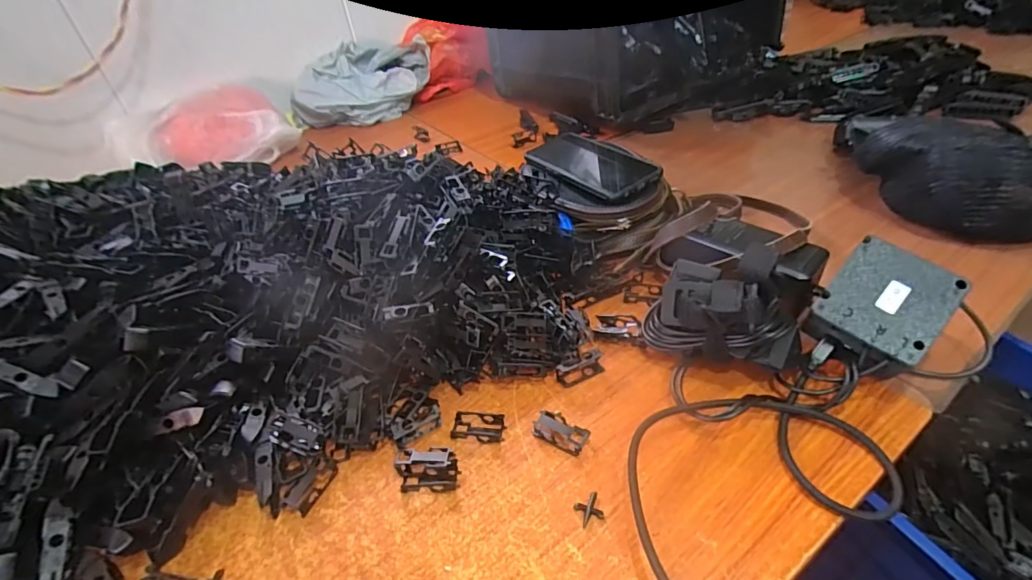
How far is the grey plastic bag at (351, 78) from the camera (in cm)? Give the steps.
Edges: (293, 86), (427, 81)
Physical size ≈ 25.4 cm
Apparent size = √((427 − 293)² + (86 − 81)²) = 134 px
Focal length ≈ 490 px
Depth = focal length × physical size / apparent size = 490 × 25.4 / 134 = 92.9 cm
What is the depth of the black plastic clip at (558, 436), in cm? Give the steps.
Edges: (535, 419), (585, 445)
Physical size ≈ 4.1 cm
Apparent size = √((585 − 535)² + (445 − 419)²) = 56 px
Depth = focal length × physical size / apparent size = 490 × 4.1 / 56 = 35.9 cm
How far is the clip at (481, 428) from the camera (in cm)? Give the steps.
Edges: (453, 424), (505, 429)
Physical size ≈ 4.0 cm
Apparent size = √((505 − 453)² + (429 − 424)²) = 52 px
Depth = focal length × physical size / apparent size = 490 × 4.0 / 52 = 37.7 cm
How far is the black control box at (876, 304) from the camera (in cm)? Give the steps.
Edges: (832, 277), (941, 334)
Physical size ≈ 8.9 cm
Apparent size = √((941 − 832)² + (334 − 277)²) = 123 px
Depth = focal length × physical size / apparent size = 490 × 8.9 / 123 = 35.5 cm
